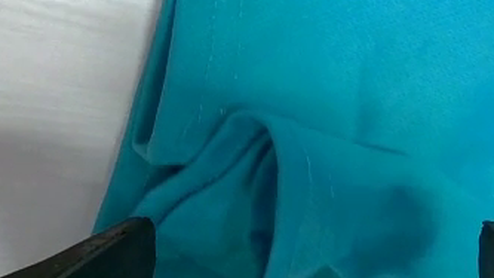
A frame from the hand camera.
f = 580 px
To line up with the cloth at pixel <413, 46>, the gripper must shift right.
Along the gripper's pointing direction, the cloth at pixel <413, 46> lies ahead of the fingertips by 0.067 m.
